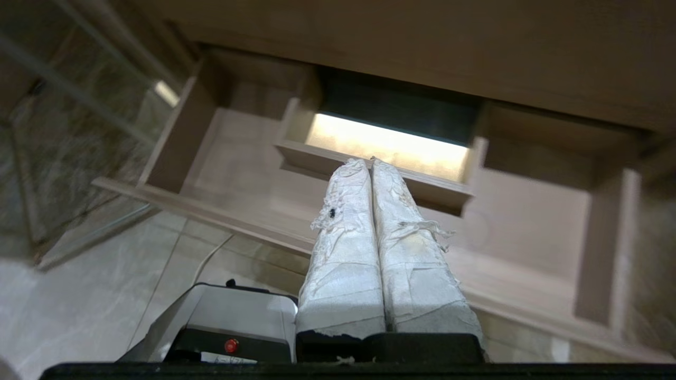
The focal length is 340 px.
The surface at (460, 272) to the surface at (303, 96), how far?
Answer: 20.4 in
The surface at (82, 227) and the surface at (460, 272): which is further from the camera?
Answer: the surface at (82, 227)
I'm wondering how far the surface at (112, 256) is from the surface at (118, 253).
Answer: 0.8 in
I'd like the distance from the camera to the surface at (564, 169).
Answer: 29.5 in
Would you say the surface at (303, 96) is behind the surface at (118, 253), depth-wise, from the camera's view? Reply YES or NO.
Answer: NO
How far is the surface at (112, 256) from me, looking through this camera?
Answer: 42.9 in
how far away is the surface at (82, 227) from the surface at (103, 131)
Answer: 14.5 in
